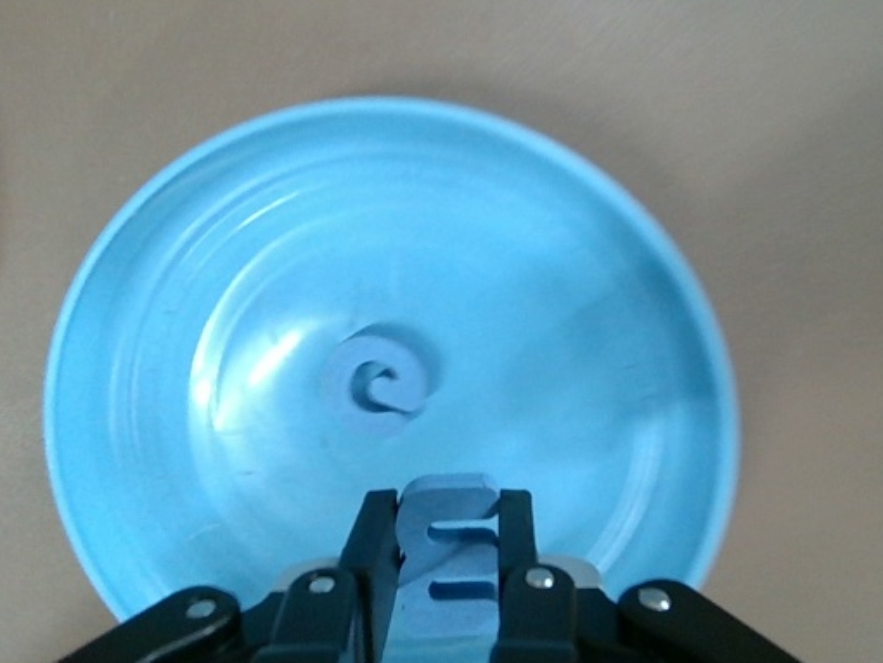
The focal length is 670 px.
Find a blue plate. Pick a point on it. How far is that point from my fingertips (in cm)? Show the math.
Where the fingertips would meet: pixel (446, 527), depth ≈ 16.4 cm
Blue plate: pixel (219, 452), depth ≈ 20.8 cm
Forward = object depth - fingertip depth = 20.8 - 16.4 = 4.4 cm
Right of the fingertips ≈ -7.4 cm
Down from the fingertips ≈ -0.7 cm
Total distance = √(forward² + right² + down²) = √(4.4² + (-7.4)² + (-0.7)²) = 8.6 cm
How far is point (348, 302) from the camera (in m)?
0.200
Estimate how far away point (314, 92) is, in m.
0.199
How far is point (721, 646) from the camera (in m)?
0.097
